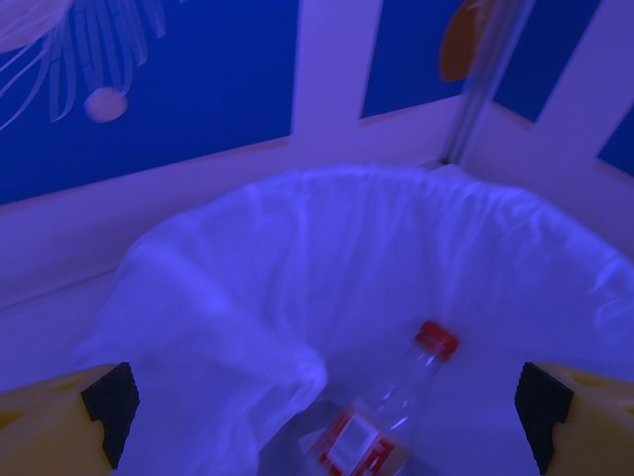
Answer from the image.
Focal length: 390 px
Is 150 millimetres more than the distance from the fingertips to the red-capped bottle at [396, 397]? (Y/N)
N
